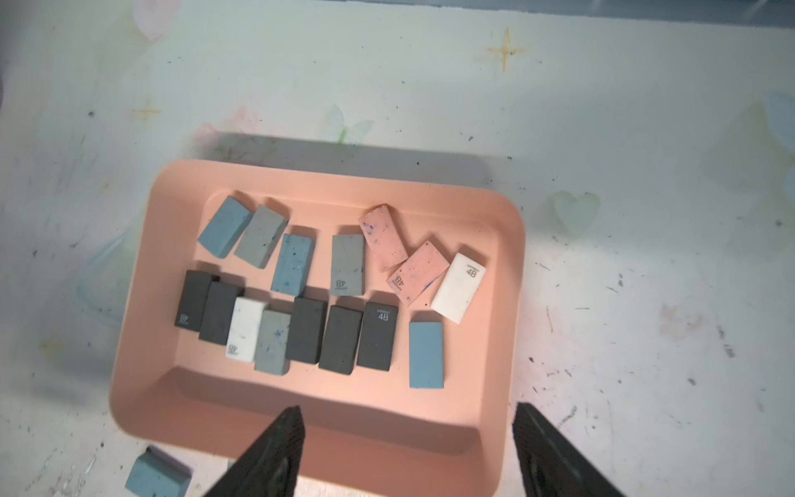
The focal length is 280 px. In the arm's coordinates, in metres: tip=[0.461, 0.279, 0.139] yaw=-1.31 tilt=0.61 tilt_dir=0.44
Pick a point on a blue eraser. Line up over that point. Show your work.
Blue eraser: at (426, 354)
Where the gripper would land: (419, 352)
Offset right in the image ≈ 0.005 m
Offset up in the image ≈ -0.001 m
Image right, in the arm's axes = (cos(yaw), sin(yaw)) = (cos(-1.31), sin(-1.31)) = (0.258, -0.966)
Image up, in the arm's axes = (-sin(yaw), cos(yaw)) = (0.966, 0.258)
Move = offset right × image right + offset up × image up = 0.005 × (0.258, -0.966) + (-0.001) × (0.966, 0.258) = (0.000, -0.005) m
New position = tip + move = (0.461, 0.279) + (0.000, -0.005) = (0.461, 0.274) m
Length of the move = √(0.000² + (-0.005)²) = 0.005 m
Lined up before moving (within 0.02 m)? 0.005 < 0.02, so yes
